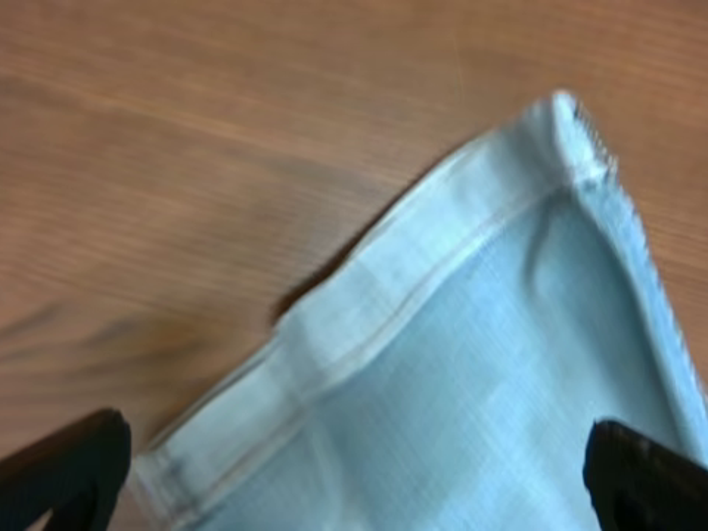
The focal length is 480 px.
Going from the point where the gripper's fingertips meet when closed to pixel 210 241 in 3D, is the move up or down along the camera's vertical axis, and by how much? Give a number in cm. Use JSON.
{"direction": "up", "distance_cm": 4.5}

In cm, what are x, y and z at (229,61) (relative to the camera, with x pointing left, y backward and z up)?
(6.0, -23.0, 9.8)

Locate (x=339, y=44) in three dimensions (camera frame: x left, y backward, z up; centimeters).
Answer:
(0.7, -23.8, 11.0)

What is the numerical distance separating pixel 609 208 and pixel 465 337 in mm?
102

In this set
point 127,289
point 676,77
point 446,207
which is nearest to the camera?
point 127,289

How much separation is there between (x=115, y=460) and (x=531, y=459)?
0.659ft

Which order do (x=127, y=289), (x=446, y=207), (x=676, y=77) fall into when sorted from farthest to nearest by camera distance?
(x=676, y=77) → (x=446, y=207) → (x=127, y=289)

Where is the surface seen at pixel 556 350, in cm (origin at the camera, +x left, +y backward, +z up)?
(-10.2, -23.8, -4.3)

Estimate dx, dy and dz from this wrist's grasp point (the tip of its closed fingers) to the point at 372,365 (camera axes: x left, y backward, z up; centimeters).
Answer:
(-0.8, -13.0, -1.3)

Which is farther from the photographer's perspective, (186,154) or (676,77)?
(676,77)

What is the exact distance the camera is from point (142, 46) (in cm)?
22.5

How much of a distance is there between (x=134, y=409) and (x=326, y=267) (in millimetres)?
105

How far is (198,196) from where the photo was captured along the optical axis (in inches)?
8.73

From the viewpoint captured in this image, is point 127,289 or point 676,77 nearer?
point 127,289

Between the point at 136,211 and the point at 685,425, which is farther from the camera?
the point at 685,425

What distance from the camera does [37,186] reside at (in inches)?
8.37

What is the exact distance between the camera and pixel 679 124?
261 millimetres

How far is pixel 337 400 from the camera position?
0.221m

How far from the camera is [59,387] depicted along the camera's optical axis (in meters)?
0.206

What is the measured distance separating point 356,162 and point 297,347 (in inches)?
3.64

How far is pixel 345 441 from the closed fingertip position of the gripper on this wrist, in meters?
0.134

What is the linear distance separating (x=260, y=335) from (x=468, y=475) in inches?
4.68

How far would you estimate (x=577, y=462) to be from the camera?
0.234 m

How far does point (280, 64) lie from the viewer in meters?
0.233

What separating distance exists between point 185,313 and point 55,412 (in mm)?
67

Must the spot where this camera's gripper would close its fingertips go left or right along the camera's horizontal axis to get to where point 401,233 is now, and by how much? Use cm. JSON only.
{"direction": "right", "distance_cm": 2.3}

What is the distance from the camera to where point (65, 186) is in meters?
0.214
